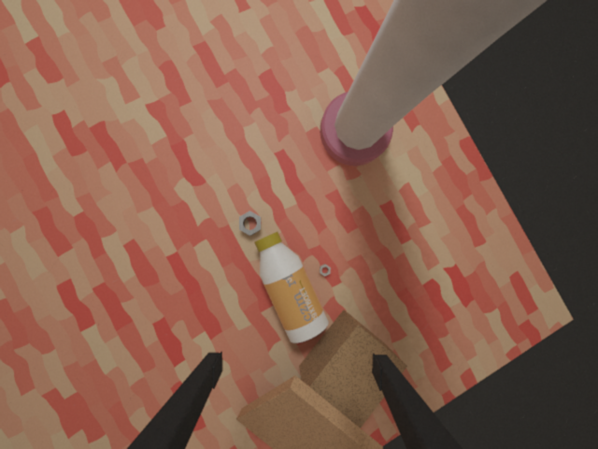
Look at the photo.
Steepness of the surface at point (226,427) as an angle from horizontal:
0°
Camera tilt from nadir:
5°
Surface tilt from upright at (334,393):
90°
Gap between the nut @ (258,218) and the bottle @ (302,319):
0.01 m
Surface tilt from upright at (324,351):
0°
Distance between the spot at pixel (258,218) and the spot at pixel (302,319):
0.13 m
